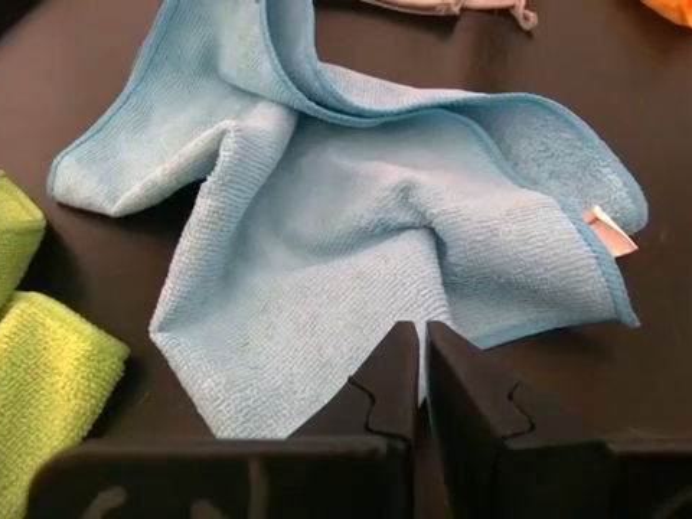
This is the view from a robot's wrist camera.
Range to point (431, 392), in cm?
9.5cm.
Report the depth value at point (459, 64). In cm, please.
26.8cm.
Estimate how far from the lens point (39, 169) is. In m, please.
0.256m.
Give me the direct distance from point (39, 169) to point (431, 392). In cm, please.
25.2cm.
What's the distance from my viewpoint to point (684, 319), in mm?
162mm.
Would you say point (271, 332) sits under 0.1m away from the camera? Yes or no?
No.
